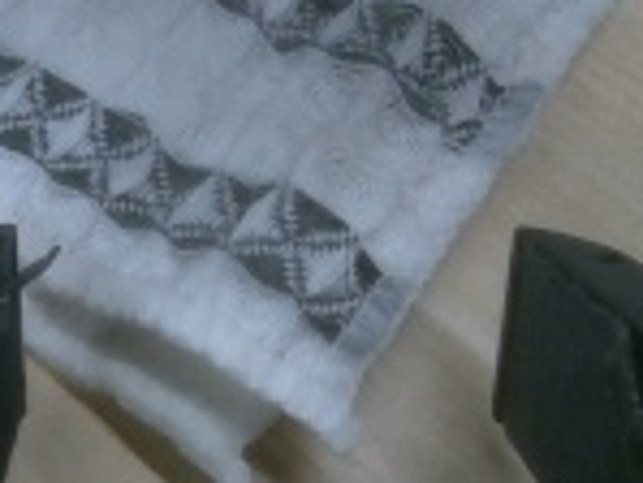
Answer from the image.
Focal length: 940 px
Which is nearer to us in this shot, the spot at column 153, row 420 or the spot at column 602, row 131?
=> The spot at column 153, row 420.
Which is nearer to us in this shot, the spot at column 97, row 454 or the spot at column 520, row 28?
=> The spot at column 97, row 454.
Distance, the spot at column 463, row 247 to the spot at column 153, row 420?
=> 4.6 cm.
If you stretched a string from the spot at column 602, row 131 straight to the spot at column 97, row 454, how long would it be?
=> 8.1 cm.
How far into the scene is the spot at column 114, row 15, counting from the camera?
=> 12.7 cm.
